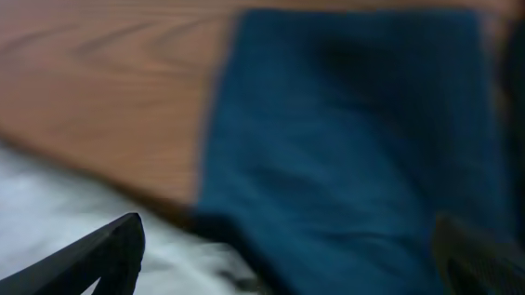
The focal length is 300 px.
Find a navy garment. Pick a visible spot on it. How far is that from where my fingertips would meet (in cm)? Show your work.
Where the fingertips would meet: at (283, 237), depth: about 9.5 cm
Navy garment: at (354, 141), depth: about 34.1 cm
Forward = object depth - fingertip depth = 34.1 - 9.5 = 24.6 cm
Right of the fingertips: about 7.9 cm
Down from the fingertips: about -1.7 cm
Distance = sqrt(forward^2 + right^2 + down^2) = sqrt(24.6^2 + 7.9^2 + (-1.7)^2) = 25.9 cm
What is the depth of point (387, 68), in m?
0.355
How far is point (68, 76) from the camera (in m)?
0.374
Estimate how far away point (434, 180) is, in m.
0.325
